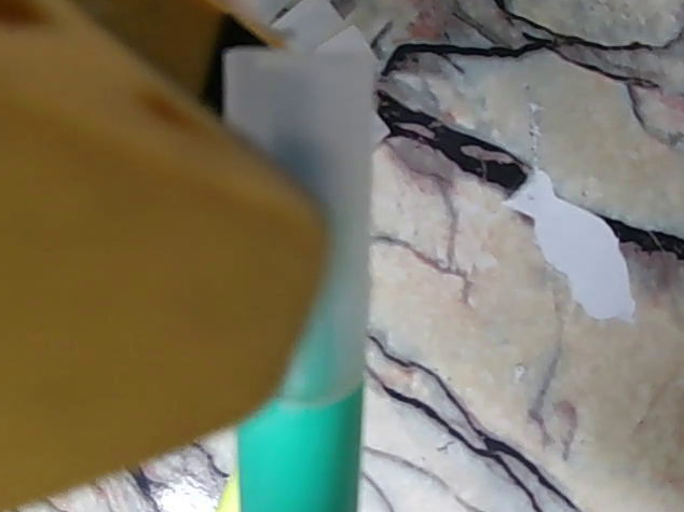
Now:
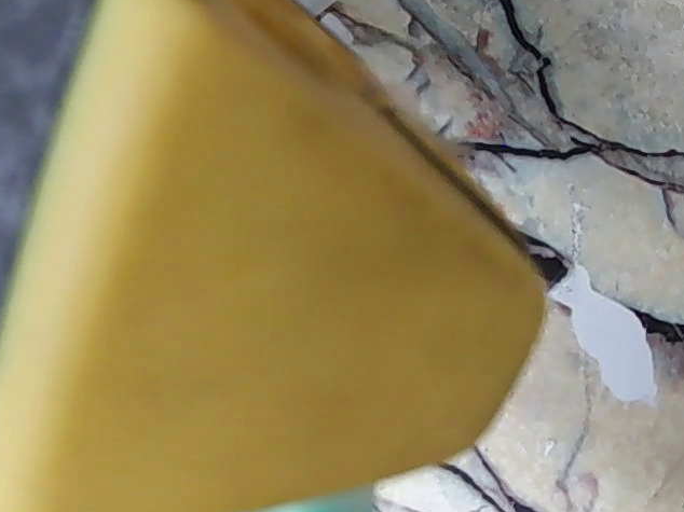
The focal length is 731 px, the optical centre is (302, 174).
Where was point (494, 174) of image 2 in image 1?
[441, 76]
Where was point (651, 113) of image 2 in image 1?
[609, 4]
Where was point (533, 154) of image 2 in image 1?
[482, 53]
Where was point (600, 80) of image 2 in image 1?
out of view
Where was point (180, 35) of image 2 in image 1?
moved
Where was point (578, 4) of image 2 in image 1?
out of view
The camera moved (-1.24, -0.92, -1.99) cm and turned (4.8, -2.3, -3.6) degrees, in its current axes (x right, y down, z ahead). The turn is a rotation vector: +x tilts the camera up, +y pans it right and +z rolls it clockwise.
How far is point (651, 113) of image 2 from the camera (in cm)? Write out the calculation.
Same point in image 1: (609, 4)
Lens distortion: too large to triangulate
Depth ≈ 23.8 cm
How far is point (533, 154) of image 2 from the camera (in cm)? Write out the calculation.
Same point in image 1: (482, 53)
Lens distortion: too large to triangulate
Depth ≈ 24.9 cm
